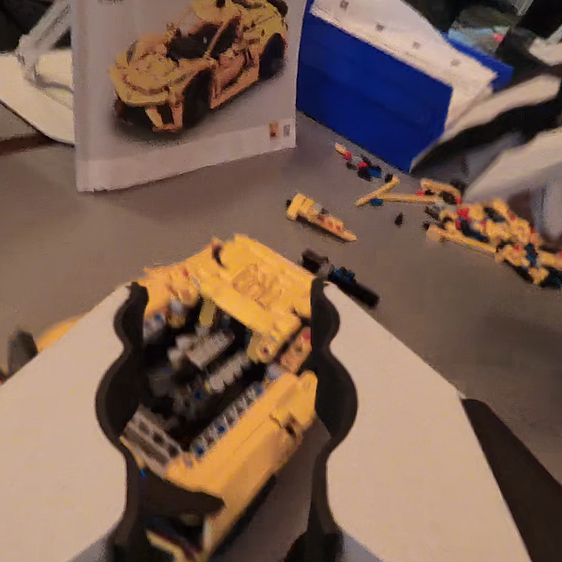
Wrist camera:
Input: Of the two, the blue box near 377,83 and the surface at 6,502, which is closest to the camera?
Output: the surface at 6,502
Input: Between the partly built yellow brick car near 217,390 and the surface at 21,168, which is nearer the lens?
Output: the partly built yellow brick car near 217,390
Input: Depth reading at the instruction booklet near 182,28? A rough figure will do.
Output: approx. 428 millimetres
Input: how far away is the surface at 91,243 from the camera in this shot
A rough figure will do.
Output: approx. 373 millimetres
